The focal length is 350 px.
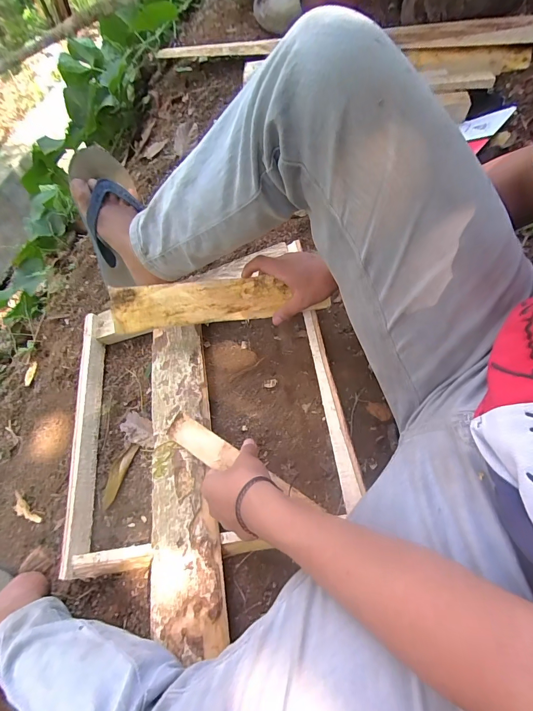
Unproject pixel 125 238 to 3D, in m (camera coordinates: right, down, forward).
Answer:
(-0.220, -0.183, 0.553)

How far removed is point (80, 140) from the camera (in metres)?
1.250

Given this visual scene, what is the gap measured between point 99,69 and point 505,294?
4.736 feet

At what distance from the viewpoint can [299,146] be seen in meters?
0.284

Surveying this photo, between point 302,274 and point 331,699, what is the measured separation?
417mm

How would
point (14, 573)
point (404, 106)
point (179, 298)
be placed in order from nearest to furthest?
1. point (404, 106)
2. point (179, 298)
3. point (14, 573)

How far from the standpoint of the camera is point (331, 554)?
27.1 centimetres

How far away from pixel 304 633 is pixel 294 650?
14 millimetres

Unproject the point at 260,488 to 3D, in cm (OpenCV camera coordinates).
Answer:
(-0.6, 12.7, 33.8)

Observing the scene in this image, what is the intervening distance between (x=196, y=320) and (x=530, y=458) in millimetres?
417

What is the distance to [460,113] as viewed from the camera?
2.385ft

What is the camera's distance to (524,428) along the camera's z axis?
0.244 m

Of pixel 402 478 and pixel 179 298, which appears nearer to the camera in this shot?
pixel 402 478

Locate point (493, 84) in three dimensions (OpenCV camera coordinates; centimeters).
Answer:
(46.7, -55.8, 73.0)

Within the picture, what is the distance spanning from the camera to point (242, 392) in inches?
21.61

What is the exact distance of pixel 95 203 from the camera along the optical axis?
56.7 cm

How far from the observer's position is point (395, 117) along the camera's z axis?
258mm

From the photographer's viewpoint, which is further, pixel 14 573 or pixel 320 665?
pixel 14 573

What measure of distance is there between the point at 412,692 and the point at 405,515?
0.118m

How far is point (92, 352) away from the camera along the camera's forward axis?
66.4cm

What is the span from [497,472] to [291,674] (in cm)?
21.3

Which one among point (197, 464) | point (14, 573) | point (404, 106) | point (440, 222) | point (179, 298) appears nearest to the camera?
point (404, 106)

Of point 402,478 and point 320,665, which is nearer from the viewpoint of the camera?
point 320,665
